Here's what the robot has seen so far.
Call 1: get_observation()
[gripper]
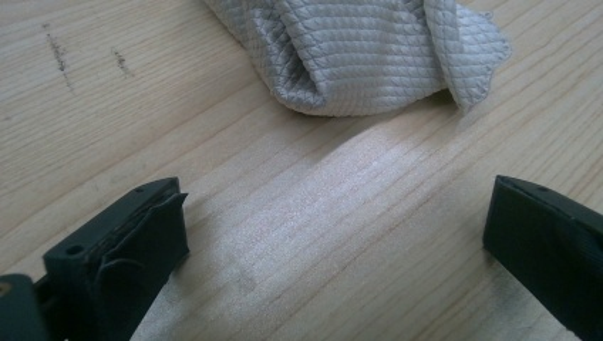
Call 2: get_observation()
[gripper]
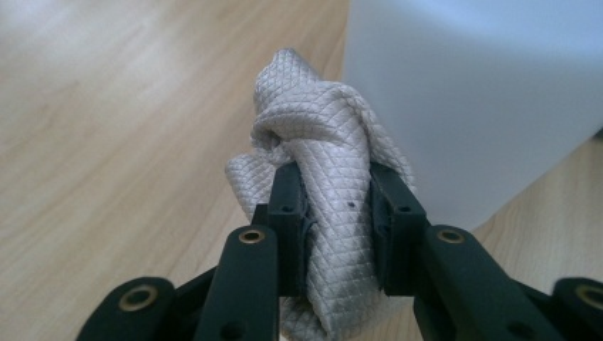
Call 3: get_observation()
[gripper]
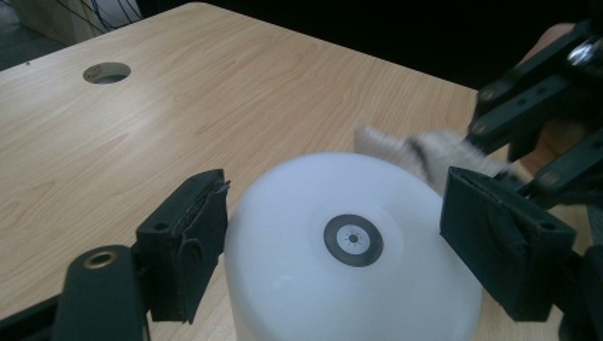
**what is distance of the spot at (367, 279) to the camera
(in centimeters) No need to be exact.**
8 centimetres

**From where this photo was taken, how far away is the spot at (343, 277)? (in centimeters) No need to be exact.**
8 centimetres

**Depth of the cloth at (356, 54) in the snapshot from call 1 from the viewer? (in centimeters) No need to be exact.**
9 centimetres

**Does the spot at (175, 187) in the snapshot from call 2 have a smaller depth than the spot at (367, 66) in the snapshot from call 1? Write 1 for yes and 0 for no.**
0

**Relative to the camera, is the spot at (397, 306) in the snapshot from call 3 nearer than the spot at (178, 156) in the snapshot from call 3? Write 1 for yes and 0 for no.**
1

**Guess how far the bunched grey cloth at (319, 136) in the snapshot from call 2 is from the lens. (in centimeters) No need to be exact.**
10 centimetres

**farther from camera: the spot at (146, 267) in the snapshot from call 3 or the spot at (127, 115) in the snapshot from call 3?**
the spot at (127, 115) in the snapshot from call 3

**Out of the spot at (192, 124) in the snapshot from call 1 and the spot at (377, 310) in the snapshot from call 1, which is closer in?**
the spot at (377, 310) in the snapshot from call 1

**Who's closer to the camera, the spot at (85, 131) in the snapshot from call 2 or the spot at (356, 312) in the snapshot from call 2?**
the spot at (356, 312) in the snapshot from call 2

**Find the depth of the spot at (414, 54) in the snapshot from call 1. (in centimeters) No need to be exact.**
10 centimetres

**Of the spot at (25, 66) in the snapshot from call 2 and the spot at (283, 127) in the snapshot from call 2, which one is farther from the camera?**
the spot at (25, 66) in the snapshot from call 2

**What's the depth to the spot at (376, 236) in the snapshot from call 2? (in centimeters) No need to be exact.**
8 centimetres

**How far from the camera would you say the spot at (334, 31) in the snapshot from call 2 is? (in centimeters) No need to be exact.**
25 centimetres

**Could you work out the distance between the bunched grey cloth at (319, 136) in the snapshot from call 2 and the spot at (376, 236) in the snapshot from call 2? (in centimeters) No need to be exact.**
3 centimetres

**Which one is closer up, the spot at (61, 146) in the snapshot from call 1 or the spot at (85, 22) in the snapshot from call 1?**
the spot at (61, 146) in the snapshot from call 1

